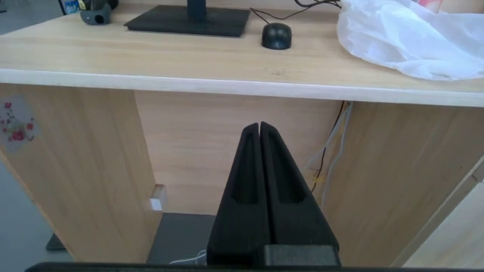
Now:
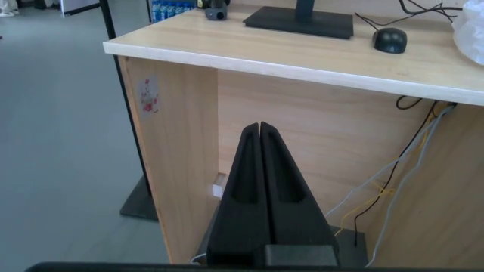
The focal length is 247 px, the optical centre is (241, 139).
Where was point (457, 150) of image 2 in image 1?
[368, 133]
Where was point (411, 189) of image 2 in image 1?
[338, 174]
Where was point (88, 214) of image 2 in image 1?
[10, 256]
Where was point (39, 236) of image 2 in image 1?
out of view
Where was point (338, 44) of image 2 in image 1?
[214, 46]
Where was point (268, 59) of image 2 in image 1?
[122, 71]
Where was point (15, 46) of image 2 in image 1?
out of view
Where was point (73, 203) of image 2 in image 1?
out of view
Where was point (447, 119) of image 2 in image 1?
[358, 105]
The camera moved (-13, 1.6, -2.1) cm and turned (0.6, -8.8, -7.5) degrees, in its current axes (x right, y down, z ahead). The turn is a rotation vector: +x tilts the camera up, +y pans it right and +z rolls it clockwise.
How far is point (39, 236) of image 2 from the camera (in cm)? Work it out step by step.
Same point in image 1: out of view, so can't triangulate
Estimated depth: about 119.1 cm
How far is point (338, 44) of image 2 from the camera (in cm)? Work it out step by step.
Same point in image 1: (214, 46)
Lens distortion: small
Corrected for the turn = (214, 46) rotated by (-0.6, 8.8, 7.5) degrees = (264, 49)
Parallax in x = 264 - 338 = -74 px
Pixels from centre = 264 - 241 = 23 px
Depth = (focal length * move right - pixels from centre * move ahead) / parallax = (247 * (-13) - 23 * (-2.1)) / (-74) = (-3211 - (-48.3)) / (-74) = -3162.7 / (-74) = 42.7 cm
